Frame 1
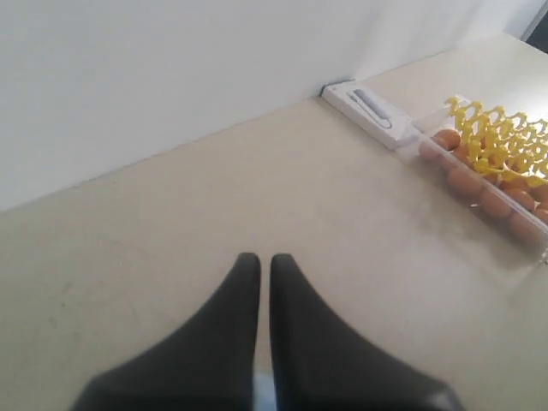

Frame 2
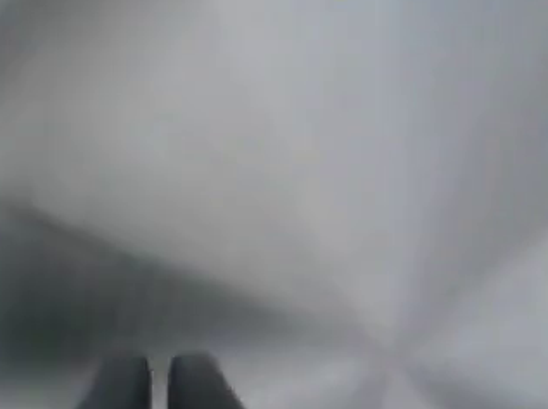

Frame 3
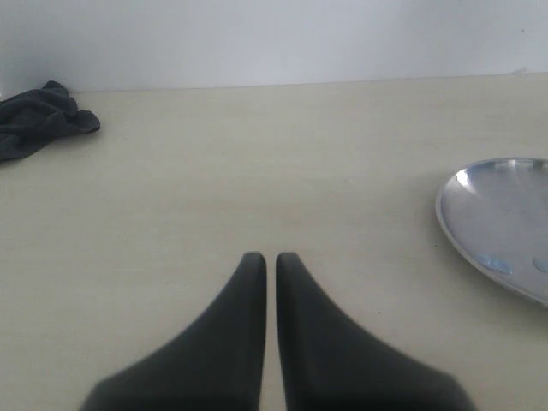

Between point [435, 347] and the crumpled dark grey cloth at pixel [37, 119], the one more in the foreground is point [435, 347].
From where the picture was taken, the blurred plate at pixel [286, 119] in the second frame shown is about 16 centimetres away.
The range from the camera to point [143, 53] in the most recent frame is 62 centimetres.
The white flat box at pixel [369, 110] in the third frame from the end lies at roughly 81 centimetres from the camera.
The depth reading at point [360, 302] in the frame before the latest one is 17 centimetres.
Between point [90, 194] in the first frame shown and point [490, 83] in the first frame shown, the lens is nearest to point [90, 194] in the first frame shown.
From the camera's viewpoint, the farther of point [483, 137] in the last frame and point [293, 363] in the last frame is point [483, 137] in the last frame.
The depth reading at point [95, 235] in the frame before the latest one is 15 centimetres.
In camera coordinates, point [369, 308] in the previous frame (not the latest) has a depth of 17 centimetres.
